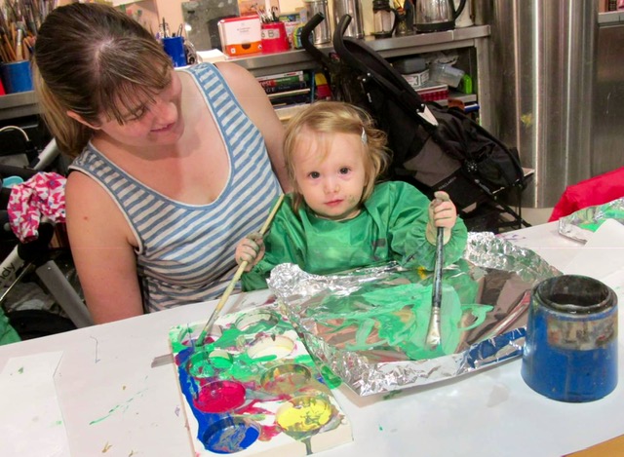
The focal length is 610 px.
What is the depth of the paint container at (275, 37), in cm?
199.9
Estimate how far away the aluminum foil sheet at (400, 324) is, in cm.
73.1
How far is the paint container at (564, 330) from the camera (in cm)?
57.8
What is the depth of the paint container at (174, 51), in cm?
183.7
